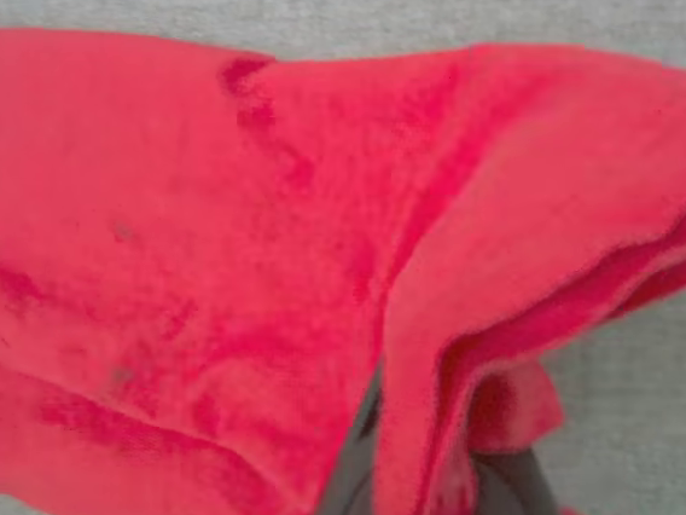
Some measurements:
Pick the farther one: pixel (52, 39) or pixel (279, 127). -> pixel (52, 39)
How long would a straight line from pixel (279, 127) to the red jersey at (54, 224) be, in m? Digits only. -> 0.08
Calculate the distance from pixel (145, 7) to pixel (52, 39). (in m) Digits only. -> 0.03
Check whether the distance from the camera to the red jersey at (54, 224) is below 0.08 m. (Y/N) -> N
Would pixel (40, 412) be more than 0.46 m from the camera in this shot? (Y/N) -> N
how far away is pixel (60, 149) from pixel (600, 497)
(in m) Digits only. -> 0.18
What's the 3D distance pixel (172, 294) to pixel (40, 412), in m? Digits only. -> 0.06
Tell me the distance from the viewpoint to pixel (172, 294). (in m) Digits only. -> 0.18
